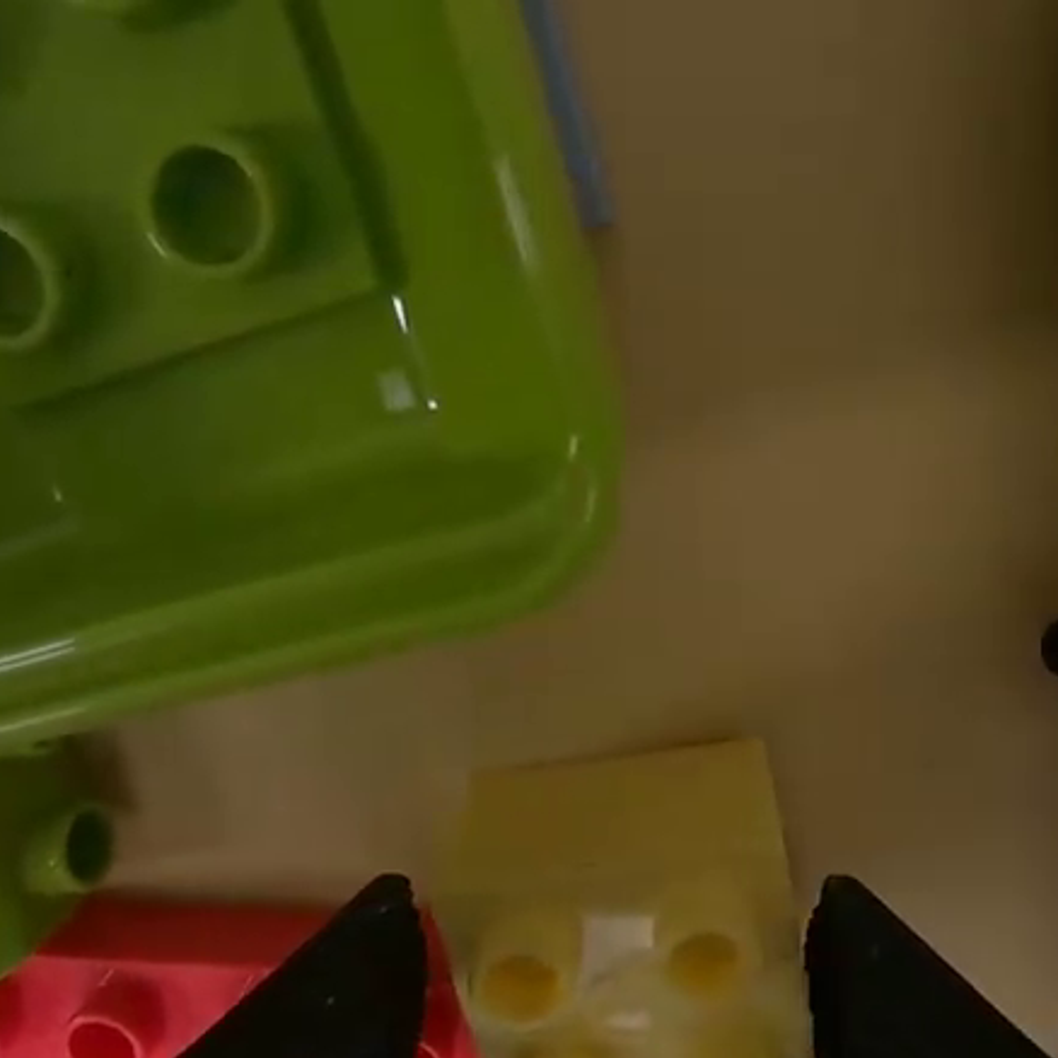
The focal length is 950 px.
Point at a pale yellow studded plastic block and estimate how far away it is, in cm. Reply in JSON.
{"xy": [624, 824], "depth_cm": 8.7}
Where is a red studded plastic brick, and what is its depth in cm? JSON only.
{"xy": [143, 965], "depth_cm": 9.8}
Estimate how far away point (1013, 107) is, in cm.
7.6
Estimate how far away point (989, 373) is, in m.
0.083
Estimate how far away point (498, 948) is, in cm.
8.3
